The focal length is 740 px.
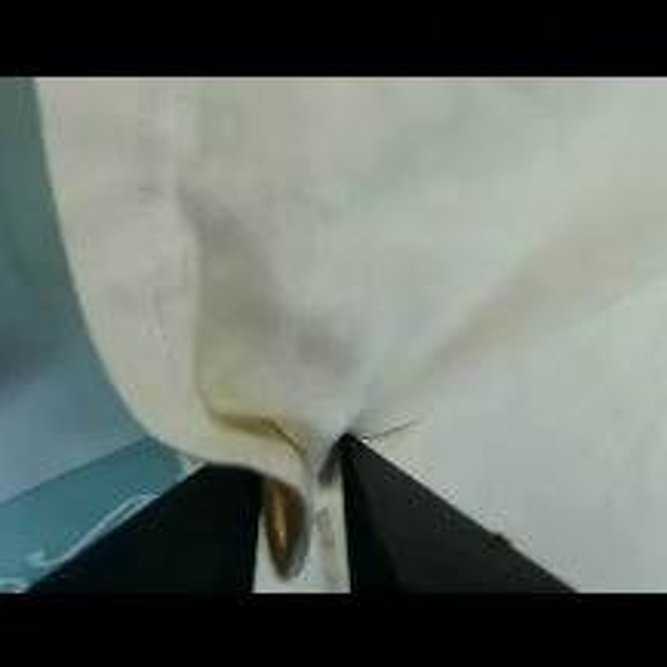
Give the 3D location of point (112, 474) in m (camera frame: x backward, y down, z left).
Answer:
(-0.164, 0.032, 0.050)

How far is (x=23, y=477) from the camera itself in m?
0.15

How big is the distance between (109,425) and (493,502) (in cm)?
14.3

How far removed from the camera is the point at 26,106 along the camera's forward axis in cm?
12.7

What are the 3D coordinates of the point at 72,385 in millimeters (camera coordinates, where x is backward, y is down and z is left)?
(-151, 11, 54)

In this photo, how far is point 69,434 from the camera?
15.5 centimetres

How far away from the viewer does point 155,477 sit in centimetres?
17.1

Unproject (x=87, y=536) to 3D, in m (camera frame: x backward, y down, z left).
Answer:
(-0.166, 0.046, 0.056)

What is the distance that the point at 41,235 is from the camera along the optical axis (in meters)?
0.14

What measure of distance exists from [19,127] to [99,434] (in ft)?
0.22

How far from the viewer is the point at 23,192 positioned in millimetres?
132

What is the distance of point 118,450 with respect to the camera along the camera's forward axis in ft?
0.53

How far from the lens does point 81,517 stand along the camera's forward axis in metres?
0.16

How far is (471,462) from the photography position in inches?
9.38
